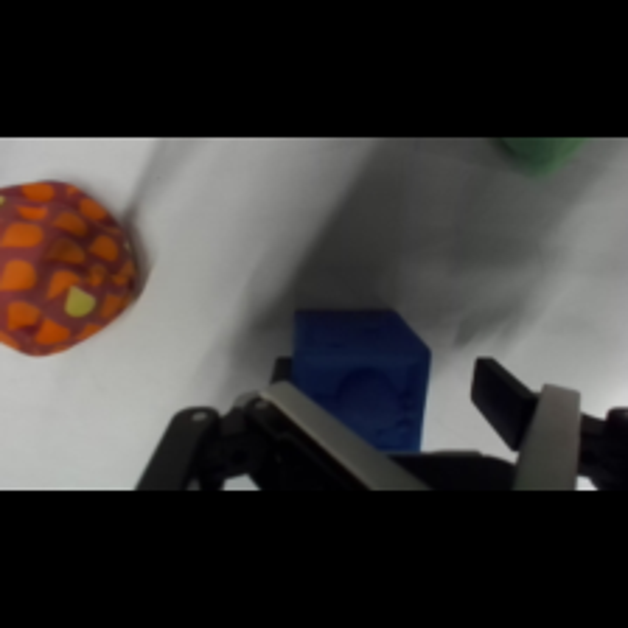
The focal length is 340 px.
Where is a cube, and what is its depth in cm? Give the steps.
Position in the image: (360, 377)
Edges: (291, 373), (426, 382)
Span in the image = sqrt((426 - 291)**2 + (382 - 373)**2) = 135 px
Real span ~ 5.5 cm
Depth = focal length * real span / span in the image = 340 * 5.5 / 135 = 13.9 cm
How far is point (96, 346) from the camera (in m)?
0.182
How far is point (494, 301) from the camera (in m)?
0.185
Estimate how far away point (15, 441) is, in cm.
19.8
